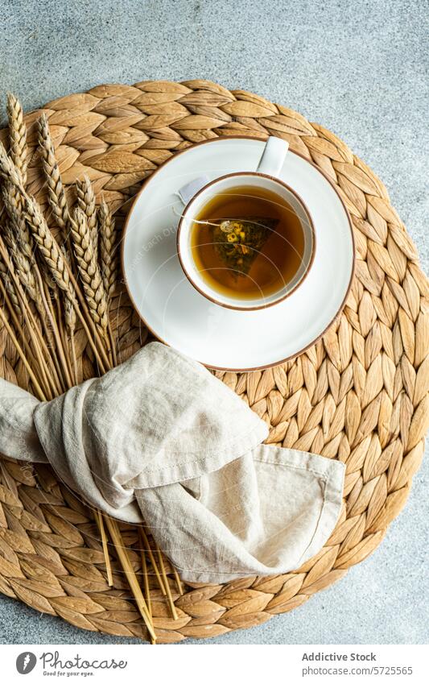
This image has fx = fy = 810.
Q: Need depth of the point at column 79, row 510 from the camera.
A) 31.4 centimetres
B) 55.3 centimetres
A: B
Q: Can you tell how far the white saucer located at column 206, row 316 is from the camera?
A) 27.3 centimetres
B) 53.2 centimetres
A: B
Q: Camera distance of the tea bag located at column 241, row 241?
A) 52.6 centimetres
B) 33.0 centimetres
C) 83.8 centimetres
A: A
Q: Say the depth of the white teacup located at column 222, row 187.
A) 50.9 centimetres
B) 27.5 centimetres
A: A
